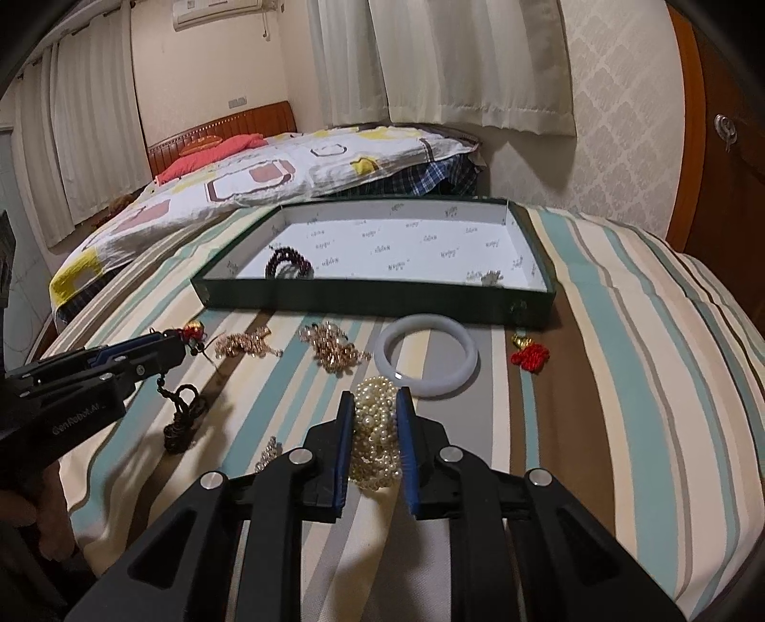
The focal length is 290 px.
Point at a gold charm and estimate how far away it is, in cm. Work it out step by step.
Location: (335, 353)
Edges: (318, 364), (345, 333)
Apparent span = sqrt((345 - 318)^2 + (364 - 333)^2) = 41 px
Actual span ≈ 2.9 cm
Depth = focal length * actual span / apparent span = 290 * 2.9 / 41 = 20.5 cm
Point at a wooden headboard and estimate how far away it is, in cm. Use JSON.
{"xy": [272, 119], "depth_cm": 210.1}
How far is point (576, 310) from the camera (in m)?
0.212
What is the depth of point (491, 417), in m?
0.157
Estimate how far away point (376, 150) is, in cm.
80.9
